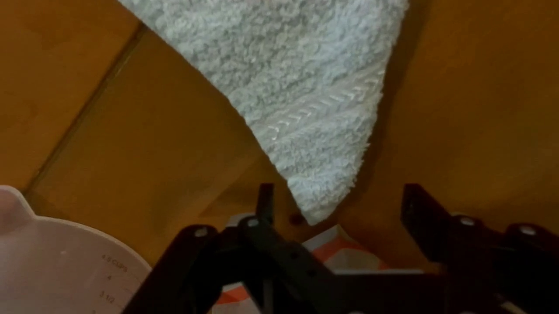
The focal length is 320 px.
* **camera depth of the napkin at <301, 83>:** 0.136 m
* **more distant of pixel <25, 269> / pixel <414, 38>:** Pixel <25, 269>
* **estimated 3D distance, pixel <25, 269> to the napkin at <301, 83>:** 0.213 m
* **camera range to pixel <178, 267>:** 0.095 m
* **z offset pixel <440, 189> from pixel <339, 141>:** 0.046 m
* **pixel <529, 53> z-depth:** 0.146 m
* **depth of pixel <333, 252>:** 0.186 m
* **true distance pixel <440, 189> to pixel <178, 267>:** 0.156 m
